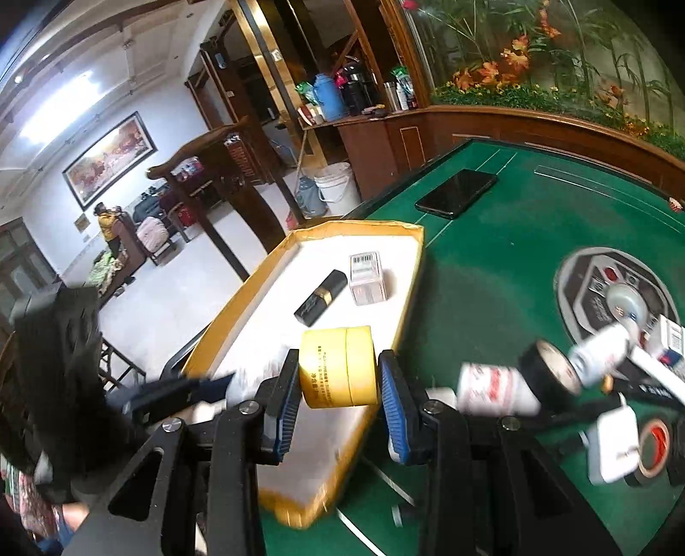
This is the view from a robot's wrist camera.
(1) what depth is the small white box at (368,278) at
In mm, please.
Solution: It's about 254 mm away.
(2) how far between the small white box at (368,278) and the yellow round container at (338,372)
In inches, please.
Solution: ~6.2 in
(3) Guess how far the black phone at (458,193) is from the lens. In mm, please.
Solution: It's about 367 mm away.
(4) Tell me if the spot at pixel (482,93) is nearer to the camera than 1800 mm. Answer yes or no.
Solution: Yes
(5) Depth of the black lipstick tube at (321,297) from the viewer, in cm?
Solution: Roughly 27.7 cm.
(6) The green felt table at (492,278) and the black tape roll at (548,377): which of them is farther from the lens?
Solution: The green felt table, I'd say.
